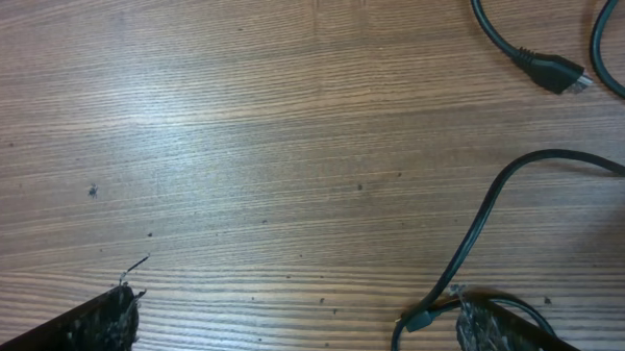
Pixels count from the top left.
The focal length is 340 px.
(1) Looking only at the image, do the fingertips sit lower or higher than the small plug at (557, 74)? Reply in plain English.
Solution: In the image, the fingertips appear lower than the small plug at (557, 74).
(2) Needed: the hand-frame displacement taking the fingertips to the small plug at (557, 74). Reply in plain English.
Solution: About 184 mm to the right, 40 mm up and 183 mm forward.
